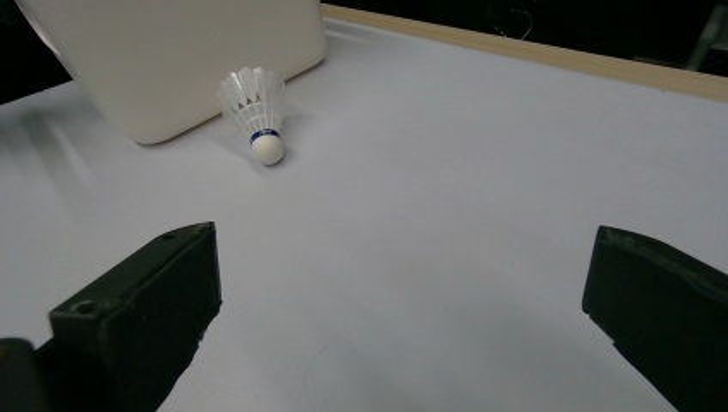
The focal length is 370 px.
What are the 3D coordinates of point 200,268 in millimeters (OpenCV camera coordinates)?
(-31, 12, 70)

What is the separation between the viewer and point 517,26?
60.40 inches

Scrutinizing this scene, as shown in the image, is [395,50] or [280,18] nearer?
[280,18]

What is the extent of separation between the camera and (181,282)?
0.211ft

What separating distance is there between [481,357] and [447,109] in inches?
9.13

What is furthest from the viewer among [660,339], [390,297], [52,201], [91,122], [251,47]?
[91,122]

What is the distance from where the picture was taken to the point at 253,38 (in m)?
0.37

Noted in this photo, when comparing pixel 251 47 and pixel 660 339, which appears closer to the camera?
pixel 660 339

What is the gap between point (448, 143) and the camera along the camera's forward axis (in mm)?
302

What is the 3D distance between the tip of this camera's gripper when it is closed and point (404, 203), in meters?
0.15

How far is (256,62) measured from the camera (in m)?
0.38

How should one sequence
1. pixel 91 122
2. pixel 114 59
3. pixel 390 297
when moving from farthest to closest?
pixel 91 122
pixel 114 59
pixel 390 297

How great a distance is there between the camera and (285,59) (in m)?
0.40

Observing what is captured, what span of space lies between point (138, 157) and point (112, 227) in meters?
0.10

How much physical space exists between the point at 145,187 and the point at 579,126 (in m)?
0.36

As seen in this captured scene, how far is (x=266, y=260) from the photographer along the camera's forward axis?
23.7 centimetres

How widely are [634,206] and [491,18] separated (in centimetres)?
154.4

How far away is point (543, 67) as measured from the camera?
373 mm

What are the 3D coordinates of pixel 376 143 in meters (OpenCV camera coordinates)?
(0.011, -0.053, 0.315)

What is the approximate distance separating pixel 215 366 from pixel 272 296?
4.6cm

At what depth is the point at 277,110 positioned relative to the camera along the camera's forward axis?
0.32 m

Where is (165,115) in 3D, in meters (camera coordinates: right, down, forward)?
(-0.182, -0.083, 0.343)

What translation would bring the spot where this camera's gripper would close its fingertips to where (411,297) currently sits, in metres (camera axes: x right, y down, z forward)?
(0.017, 0.043, 0.091)

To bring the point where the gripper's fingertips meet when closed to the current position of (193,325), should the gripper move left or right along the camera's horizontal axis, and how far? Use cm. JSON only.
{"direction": "left", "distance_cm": 4.0}

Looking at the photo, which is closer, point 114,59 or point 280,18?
point 114,59

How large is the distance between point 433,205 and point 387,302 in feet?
0.27

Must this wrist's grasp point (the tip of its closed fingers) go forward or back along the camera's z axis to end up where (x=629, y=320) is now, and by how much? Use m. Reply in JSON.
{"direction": "back", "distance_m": 0.034}
